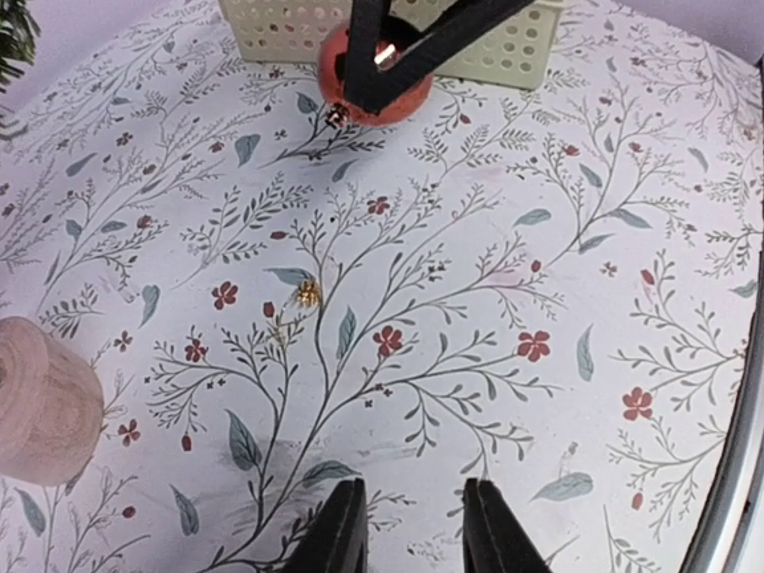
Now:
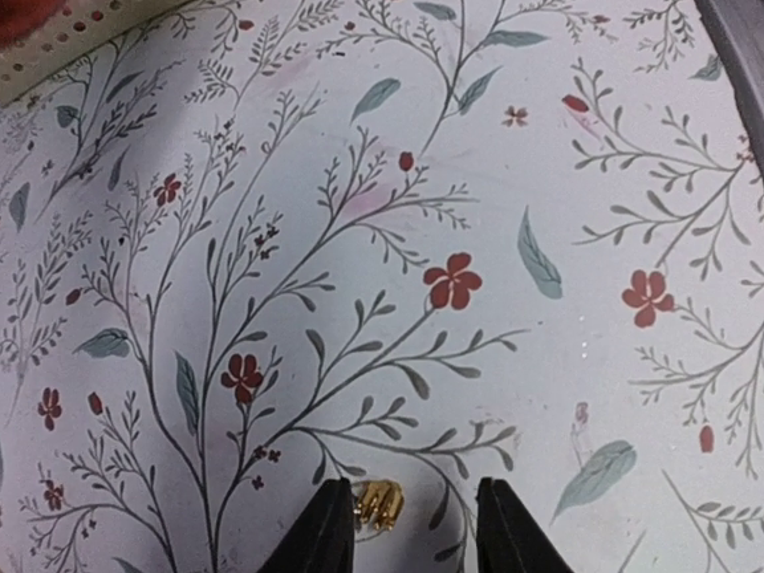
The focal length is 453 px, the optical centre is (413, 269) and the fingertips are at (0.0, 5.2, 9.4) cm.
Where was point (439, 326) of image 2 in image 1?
[516, 365]
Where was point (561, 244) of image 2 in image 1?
[601, 353]
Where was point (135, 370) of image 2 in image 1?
[312, 303]
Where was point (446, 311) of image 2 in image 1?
[524, 359]
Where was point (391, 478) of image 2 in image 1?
[452, 434]
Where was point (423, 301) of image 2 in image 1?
[513, 348]
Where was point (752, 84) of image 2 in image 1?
out of view
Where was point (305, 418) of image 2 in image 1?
[418, 380]
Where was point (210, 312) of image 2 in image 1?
[382, 294]
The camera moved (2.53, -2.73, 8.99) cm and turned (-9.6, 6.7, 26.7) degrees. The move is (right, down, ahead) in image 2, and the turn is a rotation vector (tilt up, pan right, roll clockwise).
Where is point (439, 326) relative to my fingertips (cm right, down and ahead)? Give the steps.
Same point in image 1: (516, 365)
Lens distortion: small
Corrected for the turn = (516, 365) rotated by (9.6, -6.7, -26.7) degrees = (476, 247)
Disparity in y = 247 - 326 = -79 px
Pixels from centre = 247 - 269 = -22 px
Depth = (focal length × move down - pixels from centre × move ahead) / disparity = (453 × (-2.73) - (-22) × 8.99) / (-79) = (-1236.69 - (-197.78)) / (-79) = -1038.91 / (-79) = 13.2 cm
Right of the camera = (x - centre x) × depth / focal length = (439 - 413) × 13.2 / 453 = 0.8 cm
Down from the camera = (y - centre y) × depth / focal length = (326 - 269) × 13.2 / 453 = 1.7 cm
Offset = (right, down, depth) - fingertips = (0.8, 1.7, 13.2) - (0.0, 5.2, 9.4) = (0.8, -3.5, 3.8) cm
Between the fingers? no
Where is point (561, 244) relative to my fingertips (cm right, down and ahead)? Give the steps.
Same point in image 1: (601, 353)
Lens distortion: noticeable, but triangulation still works here
Corrected for the turn = (601, 353) rotated by (9.6, -6.7, -26.7) degrees = (543, 200)
Disparity in y = 200 - 244 = -44 px
Pixels from centre = 200 - 269 = -69 px
Depth = (focal length × move down - pixels from centre × move ahead) / disparity = (453 × (-2.73) - (-69) × 8.99) / (-44) = (-1236.69 - (-620.31)) / (-44) = -616.38 / (-44) = 14.0 cm
Right of the camera ≈ 4.8 cm
Down from the camera ≈ -0.8 cm
Offset = (right, down, depth) - fingertips = (4.8, -0.8, 14.0) - (0.0, 5.2, 9.4) = (4.8, -6.0, 4.6) cm
Between the fingers? no
